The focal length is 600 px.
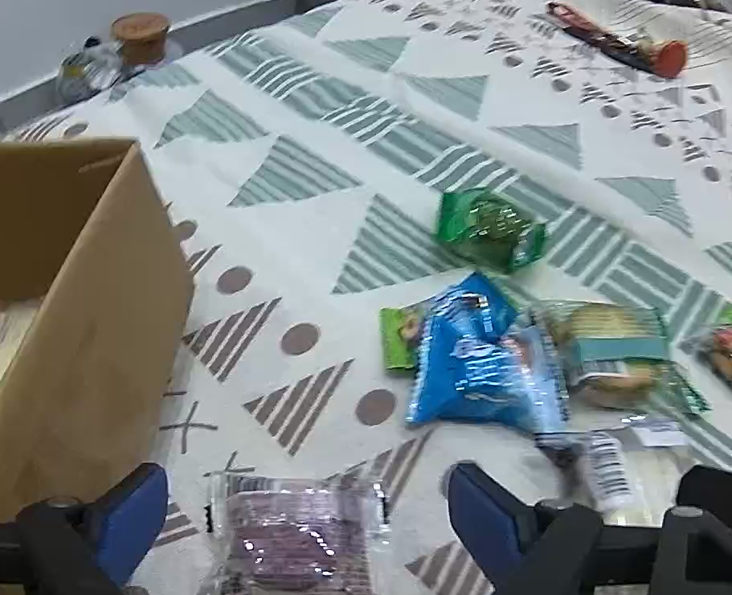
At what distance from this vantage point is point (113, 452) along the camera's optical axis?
17.3 centimetres

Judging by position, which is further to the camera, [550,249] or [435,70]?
[435,70]

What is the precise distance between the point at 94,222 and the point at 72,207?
0.202 feet

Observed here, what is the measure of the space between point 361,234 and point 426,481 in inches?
5.74

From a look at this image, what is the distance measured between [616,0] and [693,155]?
282 mm

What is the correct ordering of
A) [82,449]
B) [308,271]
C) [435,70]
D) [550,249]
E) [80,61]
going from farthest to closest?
[80,61], [435,70], [550,249], [308,271], [82,449]

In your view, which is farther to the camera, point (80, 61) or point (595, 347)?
point (80, 61)

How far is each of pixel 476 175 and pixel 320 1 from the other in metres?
1.476

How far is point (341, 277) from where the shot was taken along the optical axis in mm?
294

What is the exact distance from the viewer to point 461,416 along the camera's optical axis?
22.9cm

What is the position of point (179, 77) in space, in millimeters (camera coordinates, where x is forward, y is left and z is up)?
(418, 138, 169)

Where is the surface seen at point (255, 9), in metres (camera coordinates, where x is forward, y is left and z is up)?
(1.538, 0.297, 0.822)

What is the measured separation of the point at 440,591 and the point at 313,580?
0.044 meters

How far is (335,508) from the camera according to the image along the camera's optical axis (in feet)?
0.632

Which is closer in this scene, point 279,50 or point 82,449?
point 82,449

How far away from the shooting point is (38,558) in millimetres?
72

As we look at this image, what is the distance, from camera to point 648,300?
0.968ft

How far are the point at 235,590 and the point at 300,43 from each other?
423mm

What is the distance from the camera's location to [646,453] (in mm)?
201

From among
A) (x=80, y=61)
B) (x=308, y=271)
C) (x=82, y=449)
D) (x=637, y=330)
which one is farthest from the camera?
(x=80, y=61)

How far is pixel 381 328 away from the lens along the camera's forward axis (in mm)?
270

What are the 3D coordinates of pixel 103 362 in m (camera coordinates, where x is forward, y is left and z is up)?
(0.169, 0.080, -0.019)

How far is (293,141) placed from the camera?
0.372 metres
